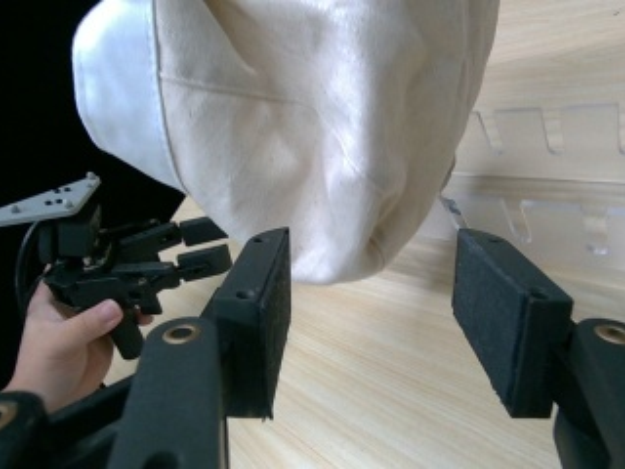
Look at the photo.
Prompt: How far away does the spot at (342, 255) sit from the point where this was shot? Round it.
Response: Approximately 16 centimeters.

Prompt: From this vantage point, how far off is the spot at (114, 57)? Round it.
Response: Approximately 14 centimeters.

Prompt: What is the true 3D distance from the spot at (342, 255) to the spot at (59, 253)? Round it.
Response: Approximately 27 centimeters.

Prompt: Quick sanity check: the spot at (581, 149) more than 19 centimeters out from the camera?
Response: Yes.

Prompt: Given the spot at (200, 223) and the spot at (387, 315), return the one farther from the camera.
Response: The spot at (200, 223).

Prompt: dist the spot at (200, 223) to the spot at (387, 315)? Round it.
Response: Approximately 19 centimeters.

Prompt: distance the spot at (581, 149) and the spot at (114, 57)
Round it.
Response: Approximately 25 centimeters.

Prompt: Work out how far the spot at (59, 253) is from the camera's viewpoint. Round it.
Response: Approximately 34 centimeters.

